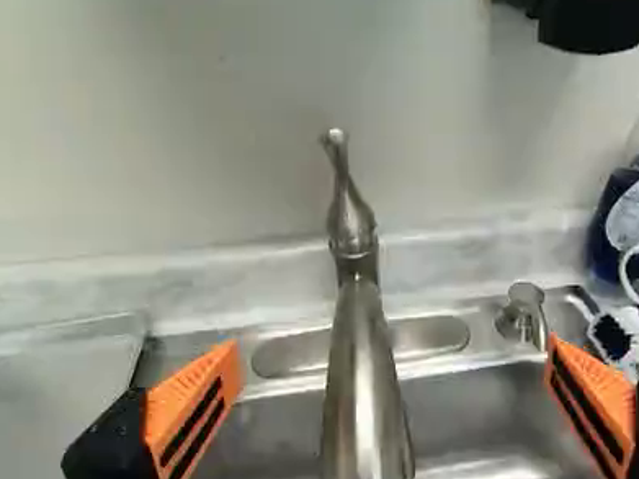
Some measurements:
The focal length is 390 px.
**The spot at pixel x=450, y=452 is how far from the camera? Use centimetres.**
48.9 centimetres from the camera.

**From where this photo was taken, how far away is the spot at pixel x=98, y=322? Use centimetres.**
It's 52.4 centimetres away.

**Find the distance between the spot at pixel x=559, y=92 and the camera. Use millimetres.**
Its depth is about 388 millimetres.

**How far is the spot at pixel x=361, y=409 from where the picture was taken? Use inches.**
Approximately 7.9 inches.

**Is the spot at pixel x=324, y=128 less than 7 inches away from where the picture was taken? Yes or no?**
No.

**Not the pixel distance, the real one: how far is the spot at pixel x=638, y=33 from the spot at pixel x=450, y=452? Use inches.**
Estimated: 19.8 inches.

